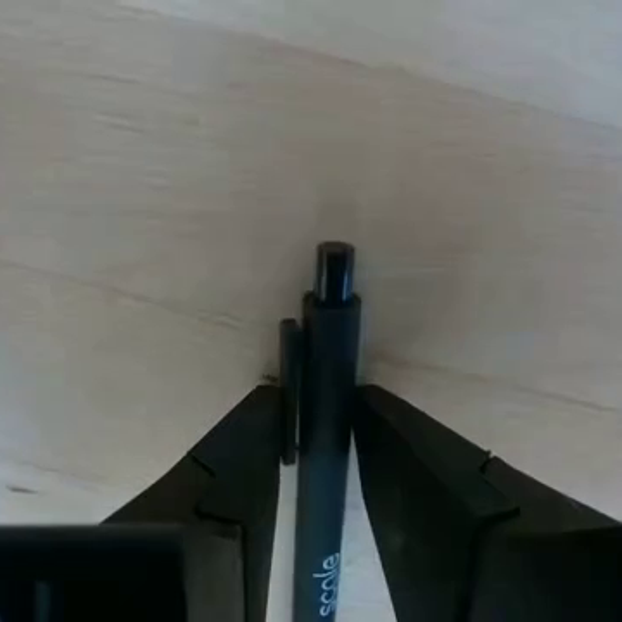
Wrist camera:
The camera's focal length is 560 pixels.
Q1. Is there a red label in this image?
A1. No.

Q2. Where in the image do you see a slim black pen, and how far from the camera (in mm)?
A2. (327, 434), 103 mm

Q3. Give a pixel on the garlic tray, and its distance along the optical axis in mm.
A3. I don't see the garlic tray anywhere in the frame.

